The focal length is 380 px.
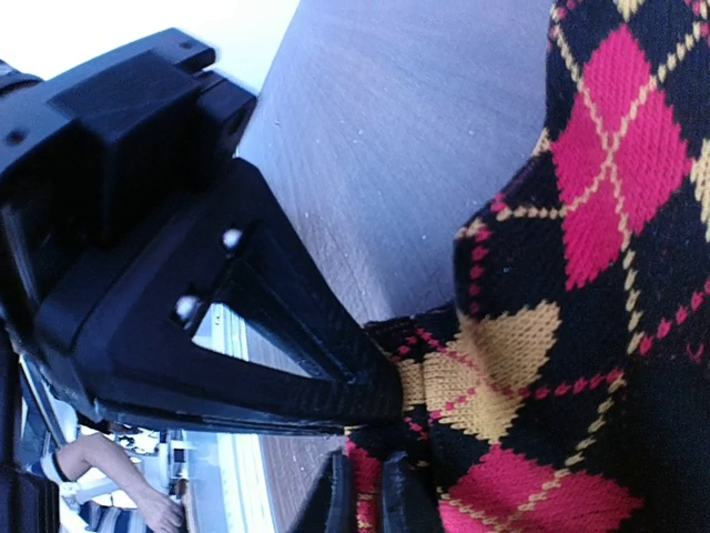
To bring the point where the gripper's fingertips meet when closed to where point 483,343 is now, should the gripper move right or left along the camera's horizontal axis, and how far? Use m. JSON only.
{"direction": "right", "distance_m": 0.025}

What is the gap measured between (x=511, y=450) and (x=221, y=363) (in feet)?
0.199

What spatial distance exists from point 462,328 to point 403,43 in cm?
13.4

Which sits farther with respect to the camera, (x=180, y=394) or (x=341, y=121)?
(x=341, y=121)

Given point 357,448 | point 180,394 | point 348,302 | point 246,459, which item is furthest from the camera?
point 246,459

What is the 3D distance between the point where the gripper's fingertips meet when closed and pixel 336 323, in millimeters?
40

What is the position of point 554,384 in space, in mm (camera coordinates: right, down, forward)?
(36, 23, 62)

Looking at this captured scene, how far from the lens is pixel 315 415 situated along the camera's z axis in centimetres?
8.1

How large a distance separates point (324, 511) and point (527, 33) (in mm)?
133

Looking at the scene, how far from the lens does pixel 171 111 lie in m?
0.060

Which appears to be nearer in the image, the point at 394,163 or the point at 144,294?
the point at 144,294

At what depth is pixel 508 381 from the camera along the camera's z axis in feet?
0.235

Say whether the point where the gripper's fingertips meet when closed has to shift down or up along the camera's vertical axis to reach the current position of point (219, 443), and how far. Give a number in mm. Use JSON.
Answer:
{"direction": "down", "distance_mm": 127}

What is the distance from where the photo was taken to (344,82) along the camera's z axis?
0.205 metres

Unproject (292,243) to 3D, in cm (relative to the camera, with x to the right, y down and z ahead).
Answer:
(-1.7, -0.5, 9.4)

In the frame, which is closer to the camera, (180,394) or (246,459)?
(180,394)

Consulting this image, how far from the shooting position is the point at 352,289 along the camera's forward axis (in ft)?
0.513

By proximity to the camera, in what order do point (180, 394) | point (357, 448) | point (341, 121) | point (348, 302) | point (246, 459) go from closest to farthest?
1. point (180, 394)
2. point (357, 448)
3. point (348, 302)
4. point (341, 121)
5. point (246, 459)

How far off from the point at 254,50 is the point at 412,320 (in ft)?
1.808

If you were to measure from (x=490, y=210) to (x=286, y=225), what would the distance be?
5.0 cm

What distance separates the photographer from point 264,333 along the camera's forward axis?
4.35 inches

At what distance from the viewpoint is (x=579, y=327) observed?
0.194 ft

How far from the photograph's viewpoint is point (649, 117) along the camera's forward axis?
4.7cm

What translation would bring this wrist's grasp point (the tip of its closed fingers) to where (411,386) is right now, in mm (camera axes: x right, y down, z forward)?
(12, -22, 5)

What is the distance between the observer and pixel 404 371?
0.329 ft

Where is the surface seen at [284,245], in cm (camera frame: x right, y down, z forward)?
(-1.9, -0.5, 9.3)

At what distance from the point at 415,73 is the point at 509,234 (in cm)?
9.7
